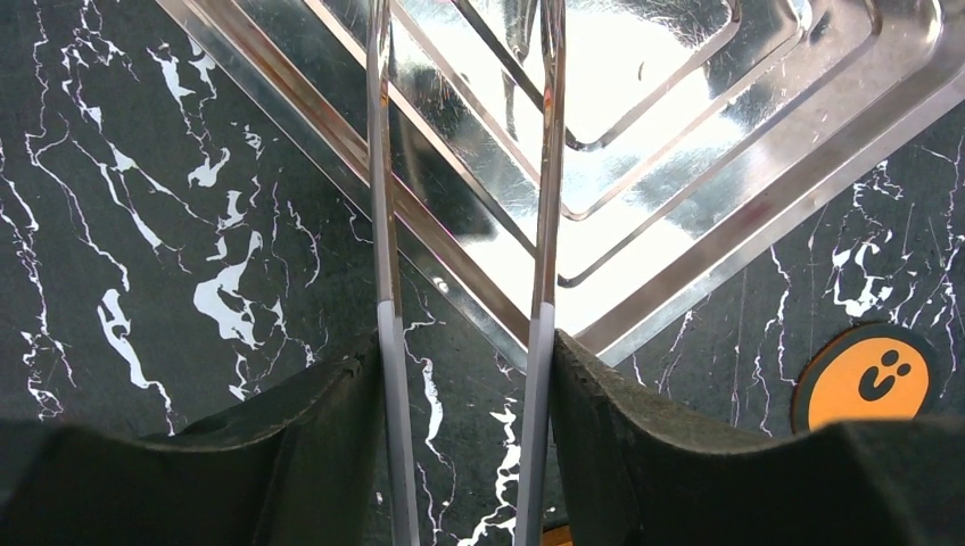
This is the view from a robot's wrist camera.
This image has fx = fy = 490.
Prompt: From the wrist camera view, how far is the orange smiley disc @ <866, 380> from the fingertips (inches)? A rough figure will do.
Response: The fingertips are 10 inches from the orange smiley disc @ <866, 380>.

